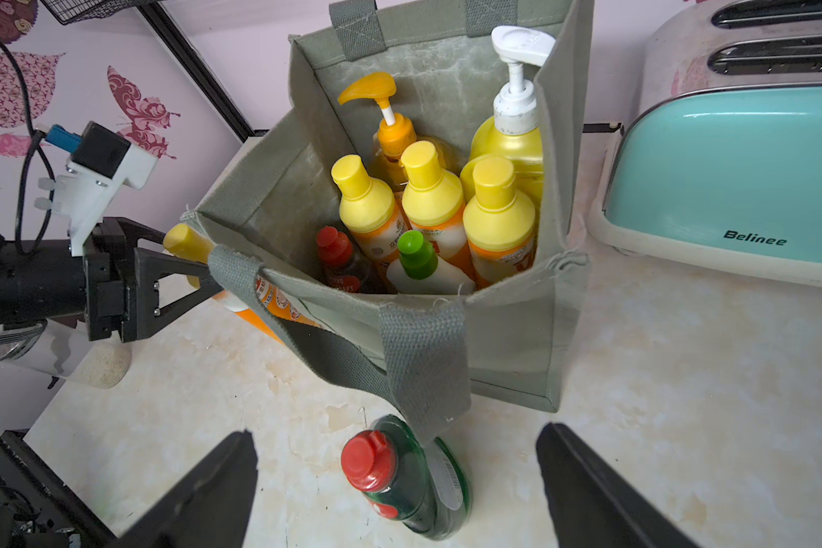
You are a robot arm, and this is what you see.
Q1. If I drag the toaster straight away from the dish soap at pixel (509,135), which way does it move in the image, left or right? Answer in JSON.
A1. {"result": "right"}

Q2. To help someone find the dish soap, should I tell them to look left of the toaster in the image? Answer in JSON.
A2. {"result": "yes"}

